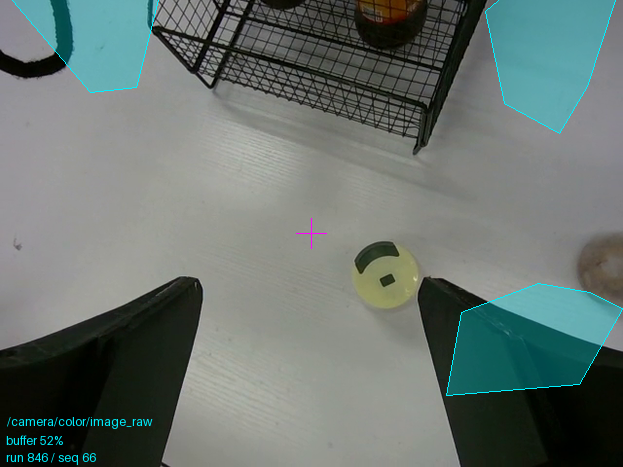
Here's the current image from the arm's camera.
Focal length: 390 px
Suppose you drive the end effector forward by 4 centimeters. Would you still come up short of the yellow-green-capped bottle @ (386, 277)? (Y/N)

Y.

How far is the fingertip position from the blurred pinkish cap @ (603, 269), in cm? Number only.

30.8

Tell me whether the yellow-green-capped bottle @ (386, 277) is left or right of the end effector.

right

